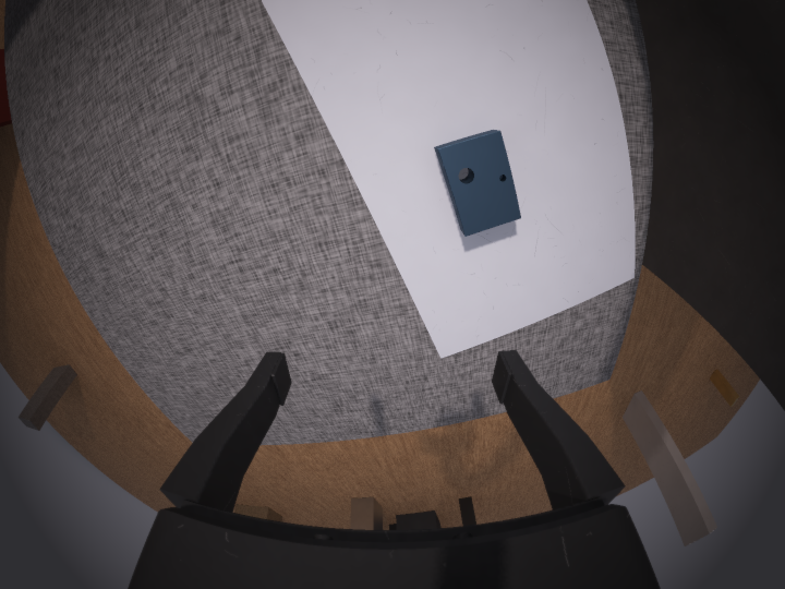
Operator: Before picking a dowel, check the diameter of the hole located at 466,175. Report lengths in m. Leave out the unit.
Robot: 0.012
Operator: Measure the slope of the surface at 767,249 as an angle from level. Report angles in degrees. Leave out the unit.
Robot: 90
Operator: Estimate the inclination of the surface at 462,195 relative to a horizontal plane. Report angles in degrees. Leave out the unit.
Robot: 0
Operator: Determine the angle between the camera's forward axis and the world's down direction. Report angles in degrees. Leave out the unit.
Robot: 32
